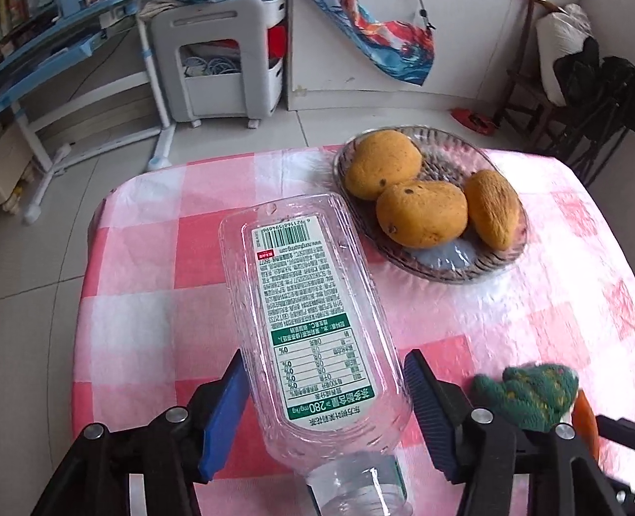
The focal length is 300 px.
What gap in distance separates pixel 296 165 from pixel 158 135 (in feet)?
3.384

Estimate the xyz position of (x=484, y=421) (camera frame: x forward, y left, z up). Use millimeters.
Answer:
(67, -47, -45)

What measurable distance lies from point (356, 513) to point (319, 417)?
0.142 ft

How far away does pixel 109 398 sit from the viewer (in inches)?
5.12

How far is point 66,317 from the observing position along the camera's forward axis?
1.930 feet

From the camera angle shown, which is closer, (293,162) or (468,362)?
(468,362)

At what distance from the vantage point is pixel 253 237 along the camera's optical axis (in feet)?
0.403

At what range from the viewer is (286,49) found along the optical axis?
0.828m

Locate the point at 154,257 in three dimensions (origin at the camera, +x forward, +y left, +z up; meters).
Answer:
(0.181, 0.108, 0.002)

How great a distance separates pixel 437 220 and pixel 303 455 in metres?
0.143

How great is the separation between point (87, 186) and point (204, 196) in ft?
3.294

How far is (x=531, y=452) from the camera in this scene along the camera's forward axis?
55 millimetres

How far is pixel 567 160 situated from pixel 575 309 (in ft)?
3.885

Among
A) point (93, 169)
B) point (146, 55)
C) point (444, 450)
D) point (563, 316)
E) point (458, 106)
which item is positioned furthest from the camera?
point (458, 106)

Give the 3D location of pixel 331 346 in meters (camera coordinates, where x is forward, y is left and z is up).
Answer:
(0.102, -0.005, -0.031)

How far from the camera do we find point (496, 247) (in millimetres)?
189

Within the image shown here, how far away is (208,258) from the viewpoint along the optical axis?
18.4cm

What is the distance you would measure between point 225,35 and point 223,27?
0.091 feet

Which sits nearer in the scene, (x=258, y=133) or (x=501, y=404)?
(x=501, y=404)

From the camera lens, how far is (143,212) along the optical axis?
0.199 meters

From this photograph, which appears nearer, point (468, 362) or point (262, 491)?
point (262, 491)

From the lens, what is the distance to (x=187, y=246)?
18.7cm

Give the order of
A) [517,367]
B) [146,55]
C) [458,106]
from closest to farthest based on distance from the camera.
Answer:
[517,367] < [146,55] < [458,106]
